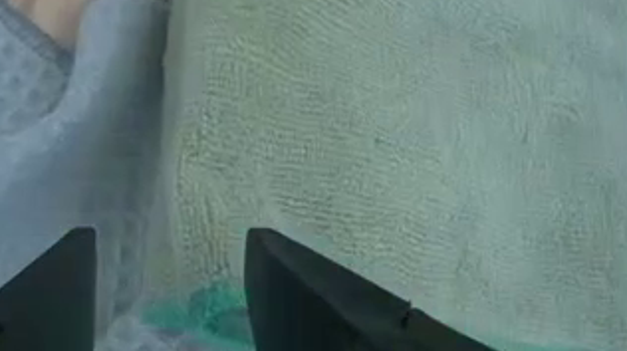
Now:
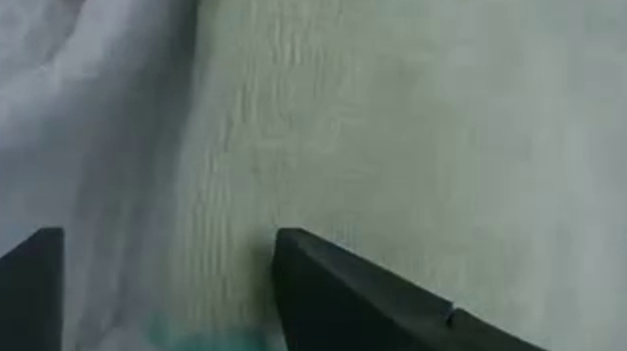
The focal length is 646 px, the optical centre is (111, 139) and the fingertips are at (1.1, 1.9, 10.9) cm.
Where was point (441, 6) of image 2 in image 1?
[351, 45]
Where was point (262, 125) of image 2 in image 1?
[223, 138]
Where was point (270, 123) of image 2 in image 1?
[229, 137]
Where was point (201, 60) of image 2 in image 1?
[169, 97]
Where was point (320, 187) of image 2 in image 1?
[269, 181]
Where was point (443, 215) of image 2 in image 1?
[367, 206]
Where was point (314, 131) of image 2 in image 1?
[262, 143]
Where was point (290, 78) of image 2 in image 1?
[242, 102]
